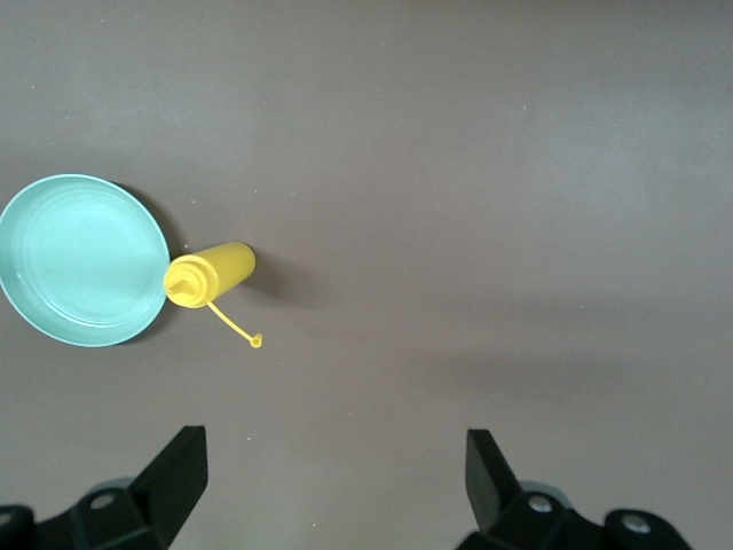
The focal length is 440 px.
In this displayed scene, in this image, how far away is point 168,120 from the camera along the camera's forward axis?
1.620ft

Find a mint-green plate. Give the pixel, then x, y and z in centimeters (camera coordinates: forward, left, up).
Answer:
(77,260), at (51.9, 34.5, 1.9)

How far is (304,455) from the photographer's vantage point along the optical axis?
573 mm

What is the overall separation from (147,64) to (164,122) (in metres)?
0.062

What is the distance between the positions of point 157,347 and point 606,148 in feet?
1.911

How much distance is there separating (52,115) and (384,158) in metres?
0.376

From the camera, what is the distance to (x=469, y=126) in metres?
0.496

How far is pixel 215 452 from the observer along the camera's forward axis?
0.572 m

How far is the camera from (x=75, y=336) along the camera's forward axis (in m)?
0.520

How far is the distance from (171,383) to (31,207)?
25.8 cm

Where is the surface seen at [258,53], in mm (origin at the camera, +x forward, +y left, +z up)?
(480, 121, 244)

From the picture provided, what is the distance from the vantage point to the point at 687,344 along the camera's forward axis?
21.47 inches

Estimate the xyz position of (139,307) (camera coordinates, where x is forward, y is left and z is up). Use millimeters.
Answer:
(526, 275, -37)

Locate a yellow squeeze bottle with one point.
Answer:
(210, 273)

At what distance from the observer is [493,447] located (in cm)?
13.3

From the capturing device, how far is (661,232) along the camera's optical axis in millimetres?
519

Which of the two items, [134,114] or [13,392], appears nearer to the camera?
[134,114]

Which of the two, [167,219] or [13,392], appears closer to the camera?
[167,219]
